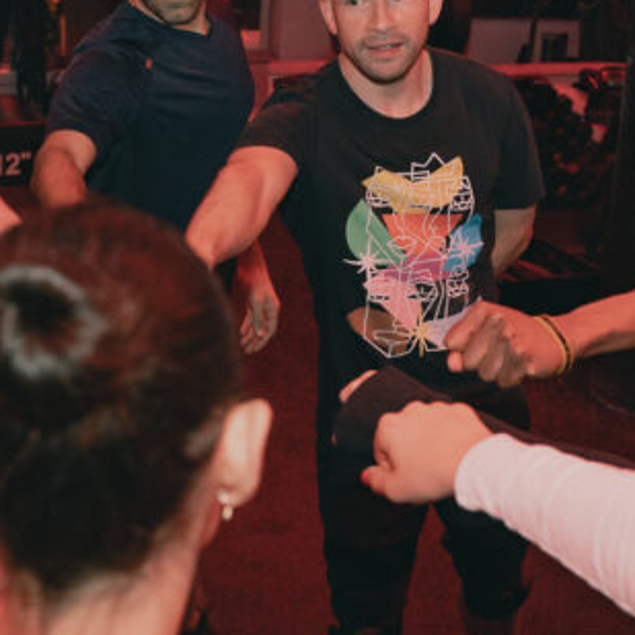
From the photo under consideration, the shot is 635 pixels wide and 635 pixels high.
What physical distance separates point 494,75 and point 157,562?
1897 millimetres

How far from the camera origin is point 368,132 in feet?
8.18

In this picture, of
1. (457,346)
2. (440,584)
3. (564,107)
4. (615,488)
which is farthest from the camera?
(564,107)

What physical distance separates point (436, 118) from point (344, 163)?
7.3 inches

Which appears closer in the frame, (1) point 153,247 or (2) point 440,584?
(1) point 153,247

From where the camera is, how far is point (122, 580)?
0.88 metres

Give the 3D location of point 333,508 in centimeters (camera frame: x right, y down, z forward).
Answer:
(3, 32, 248)

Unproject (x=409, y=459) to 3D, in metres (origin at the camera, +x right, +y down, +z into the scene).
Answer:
(0.08, 0.13, 1.34)

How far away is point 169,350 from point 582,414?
398cm

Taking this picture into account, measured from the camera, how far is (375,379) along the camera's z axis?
4.72ft

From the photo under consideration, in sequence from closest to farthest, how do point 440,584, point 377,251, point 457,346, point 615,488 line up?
point 615,488, point 457,346, point 377,251, point 440,584

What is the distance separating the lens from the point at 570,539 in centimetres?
125

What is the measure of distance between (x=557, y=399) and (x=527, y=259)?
49.7 inches

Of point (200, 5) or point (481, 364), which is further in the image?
point (200, 5)

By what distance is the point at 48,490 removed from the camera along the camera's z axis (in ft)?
2.72

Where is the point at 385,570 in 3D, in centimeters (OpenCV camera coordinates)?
(11, 42, 246)

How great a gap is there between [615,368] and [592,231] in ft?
4.56

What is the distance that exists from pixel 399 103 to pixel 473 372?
46 cm

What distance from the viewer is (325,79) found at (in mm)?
2557

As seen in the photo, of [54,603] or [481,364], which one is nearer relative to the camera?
[54,603]

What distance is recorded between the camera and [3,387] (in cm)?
81

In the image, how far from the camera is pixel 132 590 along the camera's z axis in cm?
88

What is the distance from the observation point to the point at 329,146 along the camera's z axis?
2.47 m
